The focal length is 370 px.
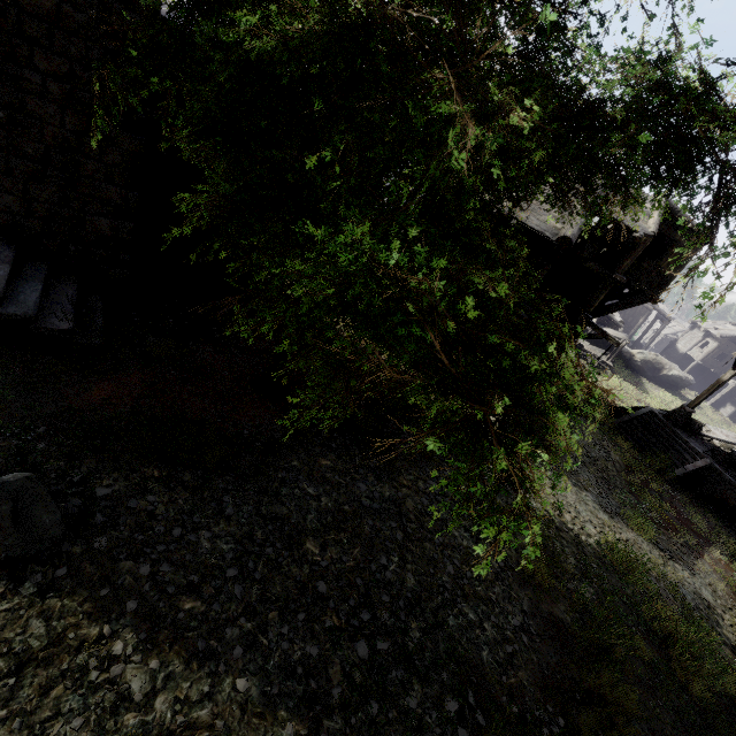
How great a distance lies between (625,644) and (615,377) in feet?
89.0

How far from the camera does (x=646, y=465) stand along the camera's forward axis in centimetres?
1847

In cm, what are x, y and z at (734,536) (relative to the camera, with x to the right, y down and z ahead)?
(1647, 758, 1655)

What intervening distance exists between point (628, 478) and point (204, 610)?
18253 millimetres

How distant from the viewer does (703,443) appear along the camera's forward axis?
2041 cm

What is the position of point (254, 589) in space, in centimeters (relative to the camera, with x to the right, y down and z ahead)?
(-173, 339, 563)

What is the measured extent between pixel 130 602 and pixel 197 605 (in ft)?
2.72

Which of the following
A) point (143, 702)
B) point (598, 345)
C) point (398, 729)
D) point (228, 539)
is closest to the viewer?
point (143, 702)

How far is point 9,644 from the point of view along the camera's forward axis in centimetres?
404

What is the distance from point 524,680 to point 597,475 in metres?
11.7

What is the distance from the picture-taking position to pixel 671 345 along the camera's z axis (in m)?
42.4

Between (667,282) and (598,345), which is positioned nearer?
(667,282)

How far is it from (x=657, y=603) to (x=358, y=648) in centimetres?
864

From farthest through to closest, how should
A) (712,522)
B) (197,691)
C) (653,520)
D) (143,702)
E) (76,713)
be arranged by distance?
1. (712,522)
2. (653,520)
3. (197,691)
4. (143,702)
5. (76,713)

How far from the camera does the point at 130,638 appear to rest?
14.8 ft

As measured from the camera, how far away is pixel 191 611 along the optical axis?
504 cm

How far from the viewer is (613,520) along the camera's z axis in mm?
12961

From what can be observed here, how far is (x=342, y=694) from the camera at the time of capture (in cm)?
505

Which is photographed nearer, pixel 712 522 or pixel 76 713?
pixel 76 713

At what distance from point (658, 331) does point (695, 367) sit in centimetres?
561

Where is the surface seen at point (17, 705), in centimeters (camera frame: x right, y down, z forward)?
(-354, 341, 372)

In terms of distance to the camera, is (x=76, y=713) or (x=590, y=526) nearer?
(x=76, y=713)

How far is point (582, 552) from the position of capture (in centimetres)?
1028
